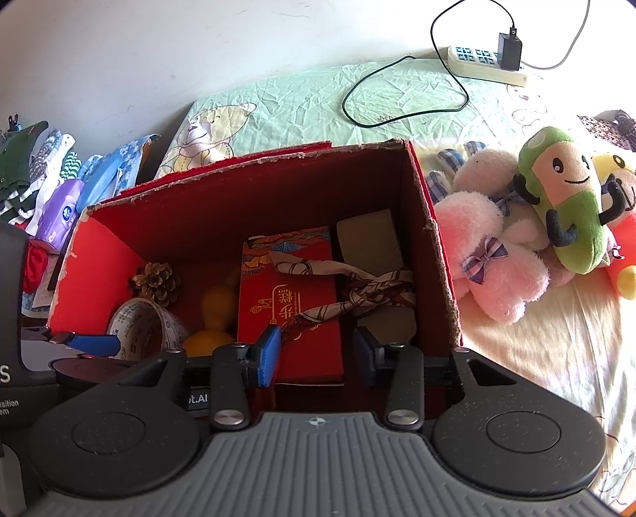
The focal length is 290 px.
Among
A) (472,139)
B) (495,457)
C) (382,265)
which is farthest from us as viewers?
(472,139)

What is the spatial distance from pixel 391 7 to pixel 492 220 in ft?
1.439

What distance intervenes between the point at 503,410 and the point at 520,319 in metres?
0.205

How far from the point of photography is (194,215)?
0.221 meters

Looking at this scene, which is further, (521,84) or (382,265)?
(521,84)

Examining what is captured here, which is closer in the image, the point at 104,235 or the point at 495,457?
the point at 495,457

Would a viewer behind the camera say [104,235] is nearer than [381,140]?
Yes

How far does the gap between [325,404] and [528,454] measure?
176mm

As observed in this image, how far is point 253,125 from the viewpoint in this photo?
0.408m

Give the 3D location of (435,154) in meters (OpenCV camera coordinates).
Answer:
(0.136, -0.122, 0.314)

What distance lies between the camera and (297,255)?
0.745ft

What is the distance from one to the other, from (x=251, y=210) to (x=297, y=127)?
8.65 inches

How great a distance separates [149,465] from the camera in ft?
0.120

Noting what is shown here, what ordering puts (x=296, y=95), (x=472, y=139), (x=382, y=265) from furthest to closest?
(x=296, y=95), (x=472, y=139), (x=382, y=265)

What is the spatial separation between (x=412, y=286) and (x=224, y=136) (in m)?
0.359

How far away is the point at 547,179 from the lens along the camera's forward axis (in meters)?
0.171

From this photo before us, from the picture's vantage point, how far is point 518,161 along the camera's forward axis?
0.694ft

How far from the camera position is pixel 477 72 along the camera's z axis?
0.380 metres

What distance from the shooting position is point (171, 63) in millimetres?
430

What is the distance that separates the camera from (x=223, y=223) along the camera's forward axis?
0.233 m

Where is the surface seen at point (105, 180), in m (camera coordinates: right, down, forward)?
(-0.394, -0.142, 0.428)

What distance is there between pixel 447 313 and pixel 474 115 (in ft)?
1.178

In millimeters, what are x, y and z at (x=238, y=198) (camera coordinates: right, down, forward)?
(-59, -43, 209)
